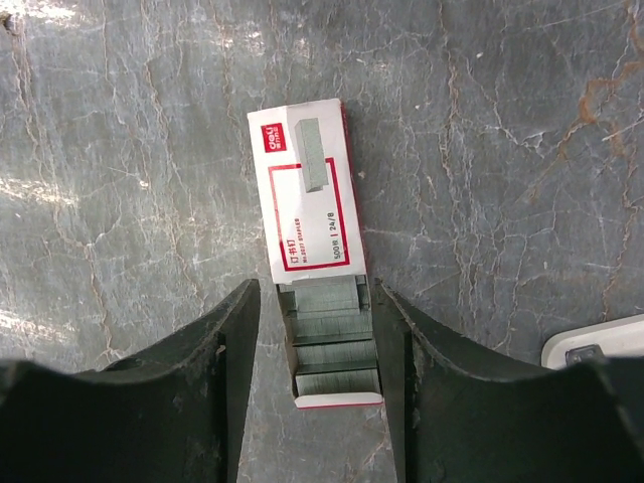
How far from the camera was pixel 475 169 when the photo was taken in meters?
0.16

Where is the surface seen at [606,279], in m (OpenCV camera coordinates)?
(0.116, 0.015, 0.157)

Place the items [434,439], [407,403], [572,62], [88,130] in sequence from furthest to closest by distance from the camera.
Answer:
1. [88,130]
2. [572,62]
3. [407,403]
4. [434,439]

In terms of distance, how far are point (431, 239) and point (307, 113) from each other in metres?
0.07

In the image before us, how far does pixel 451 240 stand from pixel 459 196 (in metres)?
0.02

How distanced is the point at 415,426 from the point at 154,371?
0.06 m

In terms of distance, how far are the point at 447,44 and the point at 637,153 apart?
3.28 inches

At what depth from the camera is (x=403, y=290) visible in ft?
0.55

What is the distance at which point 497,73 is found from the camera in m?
0.15

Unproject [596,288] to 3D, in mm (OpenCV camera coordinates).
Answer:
(112, 19, 158)

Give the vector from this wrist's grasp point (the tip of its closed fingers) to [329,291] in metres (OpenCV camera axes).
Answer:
(0.006, 0.002, 0.012)

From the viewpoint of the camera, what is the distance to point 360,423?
0.594 ft

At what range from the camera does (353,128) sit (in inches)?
6.26

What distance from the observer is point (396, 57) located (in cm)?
15.3

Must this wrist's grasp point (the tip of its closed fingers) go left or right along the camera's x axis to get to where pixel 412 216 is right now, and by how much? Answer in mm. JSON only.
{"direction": "right", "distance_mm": 40}

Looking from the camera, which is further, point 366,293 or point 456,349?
point 366,293

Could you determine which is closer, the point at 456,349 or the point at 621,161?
the point at 456,349

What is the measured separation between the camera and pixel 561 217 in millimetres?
155

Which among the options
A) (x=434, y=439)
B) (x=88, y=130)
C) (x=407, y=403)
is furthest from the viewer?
(x=88, y=130)

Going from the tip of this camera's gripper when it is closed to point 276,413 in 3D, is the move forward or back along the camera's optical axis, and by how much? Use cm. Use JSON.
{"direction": "forward", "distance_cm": 3.6}

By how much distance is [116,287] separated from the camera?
7.28 inches

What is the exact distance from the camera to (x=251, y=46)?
0.522ft

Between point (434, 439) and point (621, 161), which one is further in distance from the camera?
point (621, 161)

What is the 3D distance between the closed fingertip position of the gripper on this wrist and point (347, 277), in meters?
0.01

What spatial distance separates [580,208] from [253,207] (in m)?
0.13

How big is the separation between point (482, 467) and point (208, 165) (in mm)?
148

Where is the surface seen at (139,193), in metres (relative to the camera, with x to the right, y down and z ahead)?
(-0.081, -0.022, 0.176)
